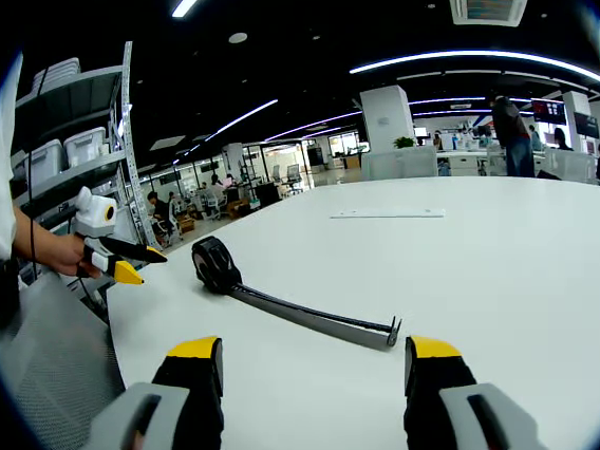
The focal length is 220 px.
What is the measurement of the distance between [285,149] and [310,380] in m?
5.297

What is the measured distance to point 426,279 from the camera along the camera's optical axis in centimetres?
23.9

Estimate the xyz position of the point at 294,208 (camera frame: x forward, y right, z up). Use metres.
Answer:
(0.827, -0.022, 0.061)

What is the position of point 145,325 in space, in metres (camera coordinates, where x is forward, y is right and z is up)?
(0.266, -0.250, -0.155)

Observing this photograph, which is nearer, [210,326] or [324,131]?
[210,326]

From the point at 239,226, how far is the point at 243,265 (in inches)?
14.05

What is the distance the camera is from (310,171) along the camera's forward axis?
4972 mm

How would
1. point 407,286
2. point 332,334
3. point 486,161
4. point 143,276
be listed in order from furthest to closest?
point 486,161 > point 143,276 > point 407,286 > point 332,334

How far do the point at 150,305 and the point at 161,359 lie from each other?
17.7cm

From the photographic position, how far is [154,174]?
4748mm

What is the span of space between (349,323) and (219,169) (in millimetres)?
5850

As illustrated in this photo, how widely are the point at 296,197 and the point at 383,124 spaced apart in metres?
4.606

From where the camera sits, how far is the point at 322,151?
5.054 meters

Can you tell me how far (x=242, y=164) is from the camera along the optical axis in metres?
5.260

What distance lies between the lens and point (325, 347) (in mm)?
185

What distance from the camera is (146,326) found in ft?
0.864

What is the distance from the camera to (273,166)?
16.737ft

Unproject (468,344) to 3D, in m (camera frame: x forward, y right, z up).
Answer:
(0.129, 0.142, -0.102)

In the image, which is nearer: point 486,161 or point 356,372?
point 356,372

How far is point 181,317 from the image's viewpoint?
27.9cm

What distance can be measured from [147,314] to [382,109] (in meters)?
5.540

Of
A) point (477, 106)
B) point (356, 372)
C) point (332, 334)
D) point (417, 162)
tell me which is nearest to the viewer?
point (356, 372)

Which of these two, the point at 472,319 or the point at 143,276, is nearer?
the point at 472,319
